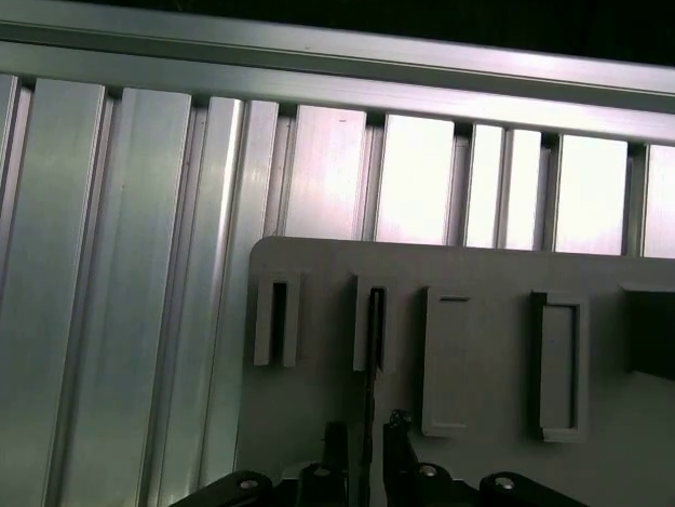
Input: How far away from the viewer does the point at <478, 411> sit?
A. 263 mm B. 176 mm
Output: B.
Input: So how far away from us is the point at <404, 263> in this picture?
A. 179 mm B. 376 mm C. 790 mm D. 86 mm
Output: A.
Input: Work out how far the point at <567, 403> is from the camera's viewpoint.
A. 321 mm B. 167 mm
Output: B.
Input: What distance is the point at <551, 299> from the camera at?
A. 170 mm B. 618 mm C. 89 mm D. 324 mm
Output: A.
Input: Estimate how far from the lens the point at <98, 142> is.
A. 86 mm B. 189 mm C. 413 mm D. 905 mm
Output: B.
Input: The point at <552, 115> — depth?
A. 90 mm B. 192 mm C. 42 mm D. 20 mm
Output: B.
